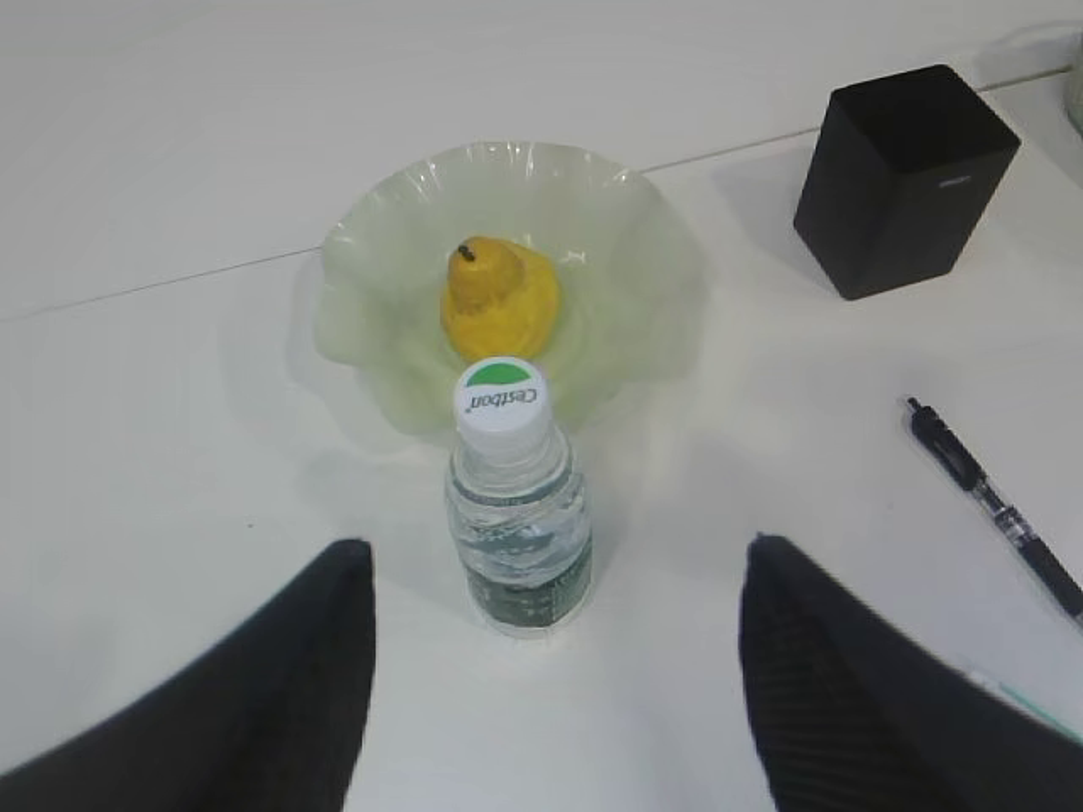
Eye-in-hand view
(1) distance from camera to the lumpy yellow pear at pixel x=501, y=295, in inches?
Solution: 17 inches.
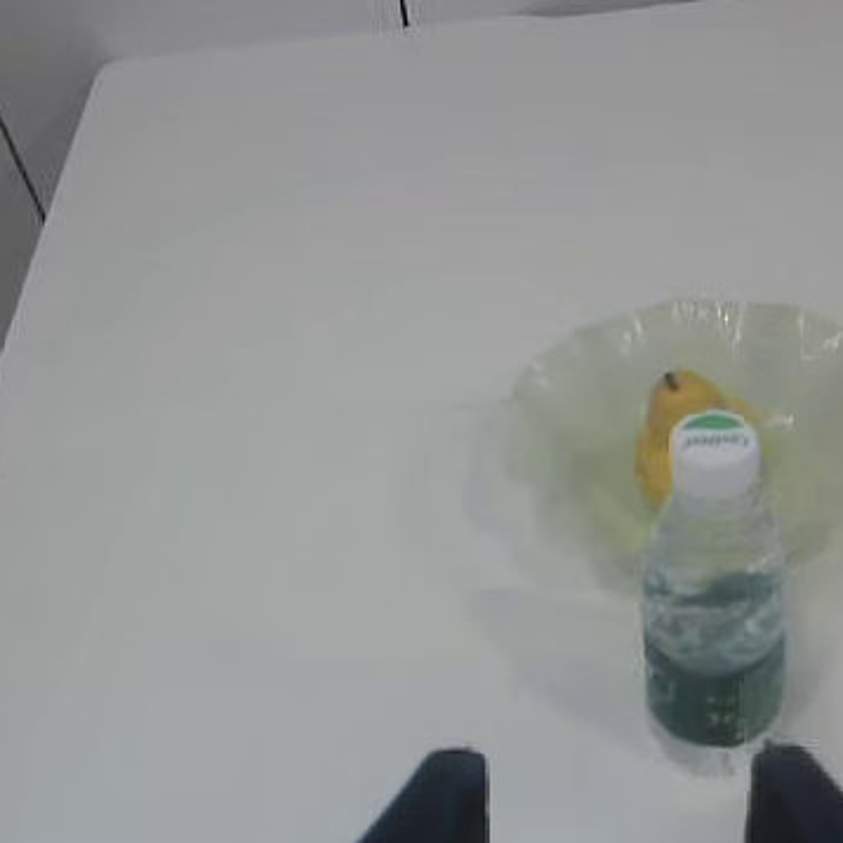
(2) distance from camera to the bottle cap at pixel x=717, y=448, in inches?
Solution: 16 inches.
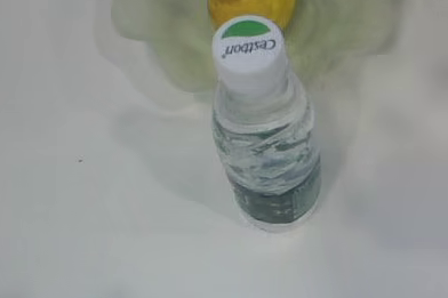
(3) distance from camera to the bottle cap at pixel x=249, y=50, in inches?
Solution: 9 inches.
